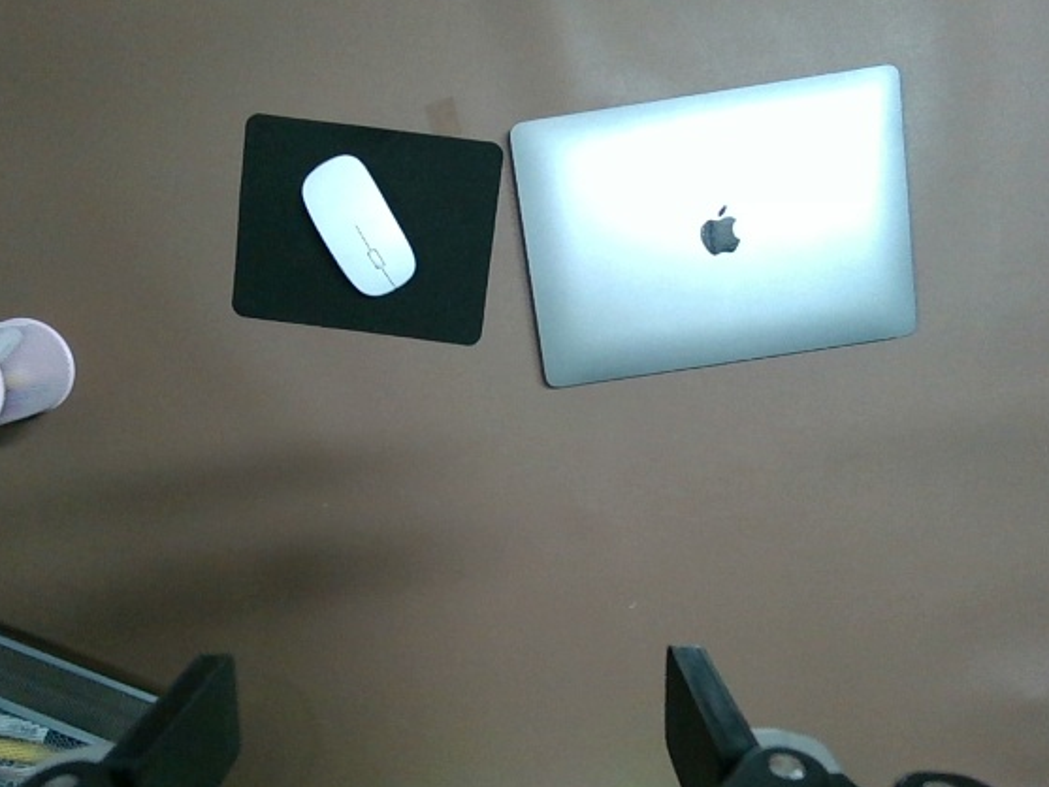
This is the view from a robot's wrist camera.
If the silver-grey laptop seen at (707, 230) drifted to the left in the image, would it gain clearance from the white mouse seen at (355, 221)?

no

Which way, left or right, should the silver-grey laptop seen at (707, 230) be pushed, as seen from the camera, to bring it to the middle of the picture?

left

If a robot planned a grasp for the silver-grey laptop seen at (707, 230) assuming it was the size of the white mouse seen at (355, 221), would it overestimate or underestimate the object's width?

underestimate

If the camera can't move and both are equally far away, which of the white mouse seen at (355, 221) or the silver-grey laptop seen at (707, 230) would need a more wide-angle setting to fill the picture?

the silver-grey laptop

